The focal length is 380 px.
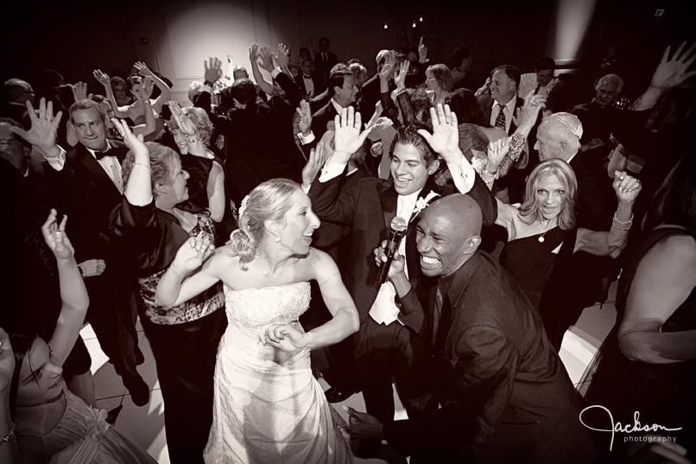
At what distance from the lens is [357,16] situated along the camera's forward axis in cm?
881

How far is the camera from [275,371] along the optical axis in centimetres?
170

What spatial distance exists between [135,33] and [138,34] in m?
0.07

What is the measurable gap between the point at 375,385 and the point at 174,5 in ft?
21.3

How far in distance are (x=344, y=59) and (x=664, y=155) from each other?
26.9 feet

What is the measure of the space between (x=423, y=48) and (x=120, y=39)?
5.05 m

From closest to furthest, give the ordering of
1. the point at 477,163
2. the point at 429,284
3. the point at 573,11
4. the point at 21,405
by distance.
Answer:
1. the point at 21,405
2. the point at 429,284
3. the point at 477,163
4. the point at 573,11

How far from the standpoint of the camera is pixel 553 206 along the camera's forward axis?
2.08 meters

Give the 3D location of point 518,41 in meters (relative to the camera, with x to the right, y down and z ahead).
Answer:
(3.99, -4.47, 8.83)

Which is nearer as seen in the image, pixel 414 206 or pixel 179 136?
pixel 414 206

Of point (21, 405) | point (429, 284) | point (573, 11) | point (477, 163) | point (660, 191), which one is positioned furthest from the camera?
point (573, 11)

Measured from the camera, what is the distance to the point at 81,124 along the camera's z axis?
2416 millimetres

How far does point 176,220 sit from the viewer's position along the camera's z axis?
6.28 feet

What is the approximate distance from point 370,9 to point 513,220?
331 inches

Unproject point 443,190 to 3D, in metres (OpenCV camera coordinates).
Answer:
(0.54, -0.24, 2.15)

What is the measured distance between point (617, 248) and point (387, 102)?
2.50 meters

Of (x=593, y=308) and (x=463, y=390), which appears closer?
(x=463, y=390)

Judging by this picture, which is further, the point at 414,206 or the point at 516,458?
the point at 414,206

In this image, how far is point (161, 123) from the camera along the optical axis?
4082mm

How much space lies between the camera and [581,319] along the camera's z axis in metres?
3.27

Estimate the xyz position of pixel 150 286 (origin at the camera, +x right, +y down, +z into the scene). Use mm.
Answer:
(-968, 267, 1849)

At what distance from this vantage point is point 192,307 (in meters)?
1.93

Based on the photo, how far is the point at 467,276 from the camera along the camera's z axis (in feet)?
4.91
